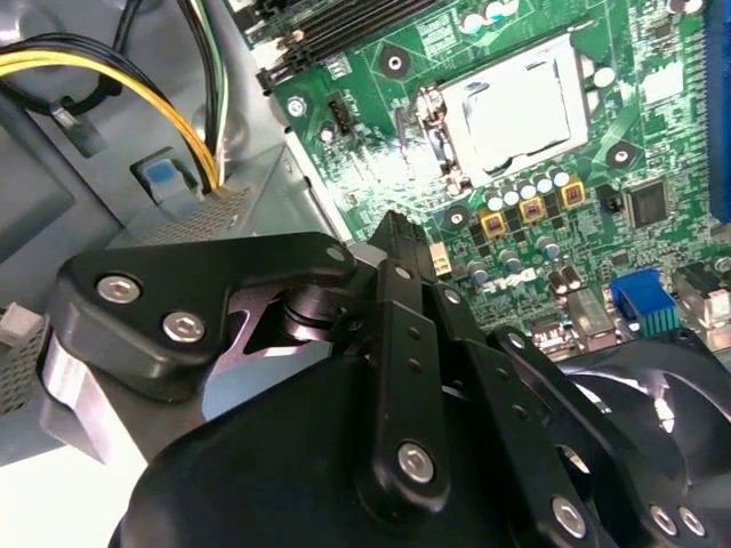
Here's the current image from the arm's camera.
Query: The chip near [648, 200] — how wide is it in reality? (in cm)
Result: 1.7
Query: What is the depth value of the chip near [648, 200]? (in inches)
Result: 8.1
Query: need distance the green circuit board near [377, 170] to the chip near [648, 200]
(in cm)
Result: 12.5
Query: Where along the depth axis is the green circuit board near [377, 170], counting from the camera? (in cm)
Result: 20.4
